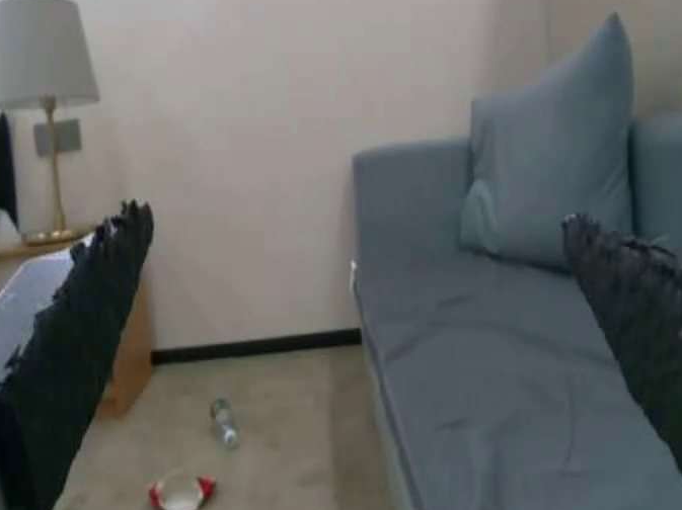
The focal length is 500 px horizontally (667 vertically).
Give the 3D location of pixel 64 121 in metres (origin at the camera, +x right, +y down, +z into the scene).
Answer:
(-1.072, -0.387, 1.830)

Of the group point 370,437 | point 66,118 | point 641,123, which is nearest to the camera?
point 641,123

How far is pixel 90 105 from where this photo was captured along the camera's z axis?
6.005ft

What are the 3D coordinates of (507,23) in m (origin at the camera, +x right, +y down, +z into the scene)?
(0.625, -0.660, 1.876)

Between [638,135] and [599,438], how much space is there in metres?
0.77

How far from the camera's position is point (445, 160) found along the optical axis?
69.49 inches

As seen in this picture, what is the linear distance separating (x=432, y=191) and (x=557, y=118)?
0.54m

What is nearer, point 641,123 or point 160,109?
point 641,123

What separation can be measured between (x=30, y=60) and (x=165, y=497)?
1.07 metres

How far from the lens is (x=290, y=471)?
128.1 cm

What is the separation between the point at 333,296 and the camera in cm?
197.2

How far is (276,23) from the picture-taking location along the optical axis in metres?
1.83

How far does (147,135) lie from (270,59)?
0.52 metres

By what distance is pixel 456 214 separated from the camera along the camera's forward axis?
69.56 inches

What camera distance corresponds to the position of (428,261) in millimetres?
1584

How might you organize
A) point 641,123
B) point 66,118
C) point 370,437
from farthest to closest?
point 66,118
point 370,437
point 641,123

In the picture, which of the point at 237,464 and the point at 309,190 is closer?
the point at 237,464

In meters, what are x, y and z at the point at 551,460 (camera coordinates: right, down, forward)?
(0.240, 0.177, 0.591)

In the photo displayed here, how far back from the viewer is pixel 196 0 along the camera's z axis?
5.915 ft

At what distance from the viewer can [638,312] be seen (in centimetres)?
9.8

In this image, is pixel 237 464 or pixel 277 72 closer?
pixel 237 464

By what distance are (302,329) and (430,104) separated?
0.83 metres

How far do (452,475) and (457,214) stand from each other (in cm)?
124.6
